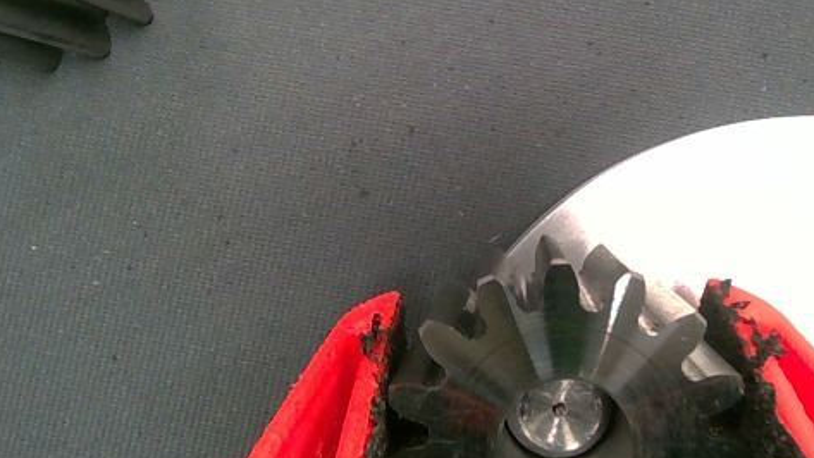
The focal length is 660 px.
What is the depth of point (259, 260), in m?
0.119
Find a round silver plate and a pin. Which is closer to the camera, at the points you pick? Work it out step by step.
Round silver plate: at (797, 235), depth ~ 11.0 cm
Pin: at (555, 420), depth ~ 7.8 cm
Comparison: 7.8 < 11.0
Closer to the camera: pin
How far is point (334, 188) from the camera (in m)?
0.119
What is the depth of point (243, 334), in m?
0.119
